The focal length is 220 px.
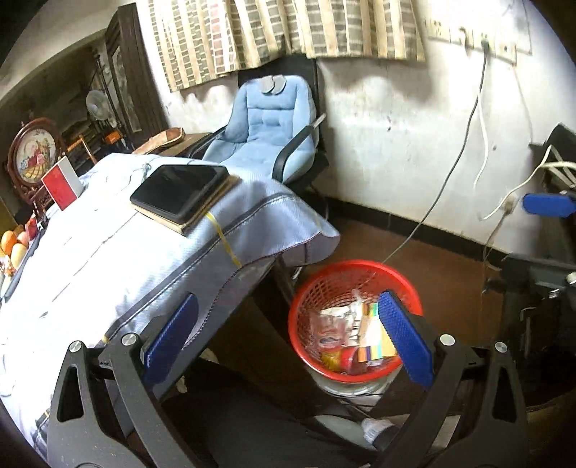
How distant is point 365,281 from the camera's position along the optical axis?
0.388m

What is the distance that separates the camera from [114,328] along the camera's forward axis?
0.429 ft

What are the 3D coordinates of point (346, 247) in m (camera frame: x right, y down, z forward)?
(0.293, 0.084, 1.099)

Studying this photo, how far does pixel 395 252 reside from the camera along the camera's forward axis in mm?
1012

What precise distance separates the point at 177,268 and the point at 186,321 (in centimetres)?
10.0

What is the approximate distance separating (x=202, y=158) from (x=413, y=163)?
38.01 inches

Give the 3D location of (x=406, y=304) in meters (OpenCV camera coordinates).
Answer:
(0.195, 0.121, 0.314)

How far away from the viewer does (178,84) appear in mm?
1104

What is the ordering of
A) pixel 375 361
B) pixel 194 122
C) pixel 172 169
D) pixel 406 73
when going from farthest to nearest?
pixel 194 122 → pixel 406 73 → pixel 375 361 → pixel 172 169

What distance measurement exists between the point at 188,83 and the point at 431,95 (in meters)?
1.276

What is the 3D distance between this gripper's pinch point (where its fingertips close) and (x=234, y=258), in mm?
111

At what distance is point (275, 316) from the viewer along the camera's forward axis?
0.448m

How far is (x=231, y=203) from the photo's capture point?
21.6cm

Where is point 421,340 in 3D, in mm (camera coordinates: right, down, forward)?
(50, 41, 64)

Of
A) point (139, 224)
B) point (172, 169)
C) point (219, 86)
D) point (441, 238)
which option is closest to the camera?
point (139, 224)

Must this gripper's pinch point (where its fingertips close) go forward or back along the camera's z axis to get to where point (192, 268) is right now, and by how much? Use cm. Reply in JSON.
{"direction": "forward", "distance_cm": 5.3}

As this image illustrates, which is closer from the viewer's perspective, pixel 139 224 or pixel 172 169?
pixel 139 224

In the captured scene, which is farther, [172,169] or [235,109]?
[235,109]

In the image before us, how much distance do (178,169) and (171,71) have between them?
4.623 ft

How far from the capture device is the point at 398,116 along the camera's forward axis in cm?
70.0

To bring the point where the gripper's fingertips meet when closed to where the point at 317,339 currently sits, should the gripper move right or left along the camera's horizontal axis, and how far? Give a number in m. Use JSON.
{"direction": "right", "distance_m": 0.050}

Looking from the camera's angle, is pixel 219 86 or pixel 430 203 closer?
pixel 430 203

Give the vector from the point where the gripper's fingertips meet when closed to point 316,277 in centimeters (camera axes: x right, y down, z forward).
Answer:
(4.8, 4.6, 23.9)

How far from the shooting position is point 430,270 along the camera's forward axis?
895 millimetres

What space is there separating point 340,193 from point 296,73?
0.655 metres

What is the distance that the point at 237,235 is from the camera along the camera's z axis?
22.3cm

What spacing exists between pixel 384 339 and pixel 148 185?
0.427m
